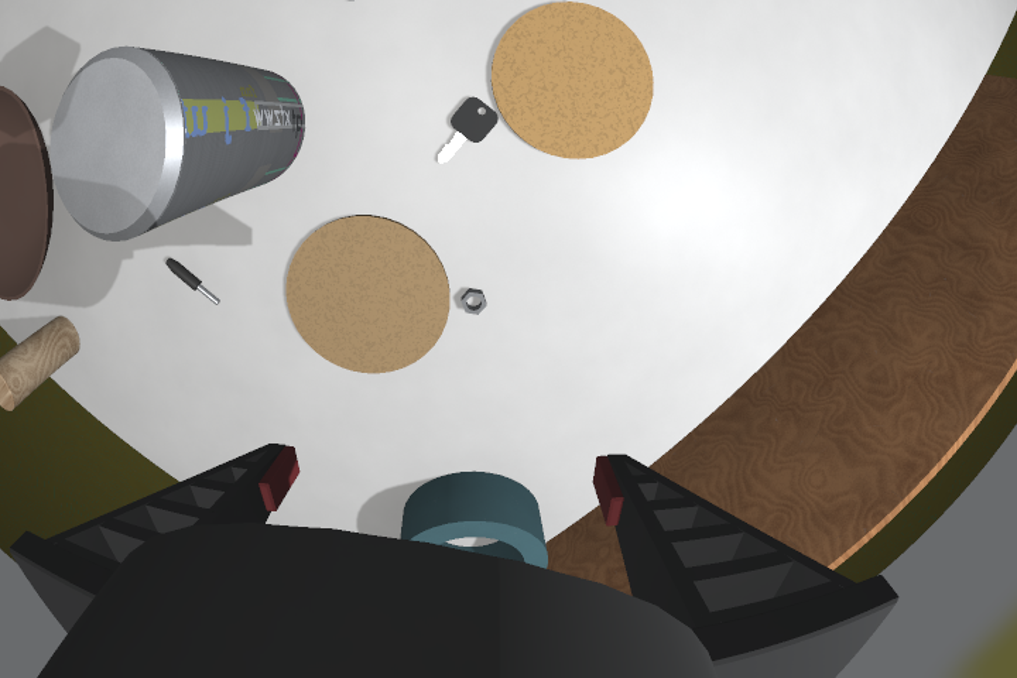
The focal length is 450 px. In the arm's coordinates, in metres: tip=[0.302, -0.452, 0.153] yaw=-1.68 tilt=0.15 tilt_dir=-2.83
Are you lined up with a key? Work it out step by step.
Key: pixel (469, 126)
Going straight down, the gripper lands at: (454, 250)
Offset right in the image ≈ 0.009 m
Offset up in the image ≈ 0.067 m
Image right, in the arm's axes = (cos(yaw), sin(yaw)) = (cos(-1.68), sin(-1.68)) = (-0.109, -0.994)
Image up, in the arm's axes = (-sin(yaw), cos(yaw)) = (0.994, -0.109)
Move = offset right × image right + offset up × image up = 0.009 × (-0.109, -0.994) + 0.067 × (0.994, -0.109) = (0.066, -0.016) m
Goal = tip + move = (0.302, -0.452) + (0.066, -0.016) = (0.368, -0.468) m
Length of the move = √(0.066² + (-0.016)²) = 0.068 m
Lined up (within 0.02 m)? 0.068 ≥ 0.02, so no
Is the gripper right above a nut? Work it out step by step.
Nut: pixel (475, 308)
Going straight down, the gripper lands at: (454, 250)
Offset right in the image ≈ 0.012 m
Offset up in the image ≈ -0.034 m
Image right, in the arm's axes = (cos(yaw), sin(yaw)) = (cos(-1.68), sin(-1.68)) = (-0.109, -0.994)
Image up, in the arm's axes = (-sin(yaw), cos(yaw)) = (0.994, -0.109)
Move = offset right × image right + offset up × image up = 0.012 × (-0.109, -0.994) + (-0.034) × (0.994, -0.109) = (-0.035, -0.008) m
Goal = tip + move = (0.302, -0.452) + (-0.035, -0.008) = (0.267, -0.460) m
Length of the move = √((-0.035)² + (-0.008)²) = 0.036 m
Lined up (within 0.02 m)? 0.036 ≥ 0.02, so no
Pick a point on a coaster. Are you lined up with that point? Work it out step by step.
Coaster: pixel (367, 294)
Going straight down, the gripper lands at: (454, 250)
Offset right in the image ≈ -0.050 m
Offset up in the image ≈ -0.025 m
Image right, in the arm's axes = (cos(yaw), sin(yaw)) = (cos(-1.68), sin(-1.68)) = (-0.109, -0.994)
Image up, in the arm's axes = (-sin(yaw), cos(yaw)) = (0.994, -0.109)
Move = offset right × image right + offset up × image up = -0.050 × (-0.109, -0.994) + (-0.025) × (0.994, -0.109) = (-0.019, 0.052) m
Goal = tip + move = (0.302, -0.452) + (-0.019, 0.052) = (0.283, -0.400) m
Length of the move = √((-0.019)² + 0.052²) = 0.055 m
Lined up (within 0.02 m)? 0.055 ≥ 0.02, so no
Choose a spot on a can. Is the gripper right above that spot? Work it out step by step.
Can: pixel (167, 137)
Going straight down, the gripper lands at: (454, 250)
Offset right in the image ≈ -0.081 m
Offset up in the image ≈ 0.073 m
Image right, in the arm's axes = (cos(yaw), sin(yaw)) = (cos(-1.68), sin(-1.68)) = (-0.109, -0.994)
Image up, in the arm's axes = (-sin(yaw), cos(yaw)) = (0.994, -0.109)
Move = offset right × image right + offset up × image up = -0.081 × (-0.109, -0.994) + 0.073 × (0.994, -0.109) = (0.081, 0.073) m
Goal = tip + move = (0.302, -0.452) + (0.081, 0.073) = (0.383, -0.379) m
Length of the move = √(0.081² + 0.073²) = 0.109 m
Lined up (within 0.02 m)? 0.109 ≥ 0.02, so no
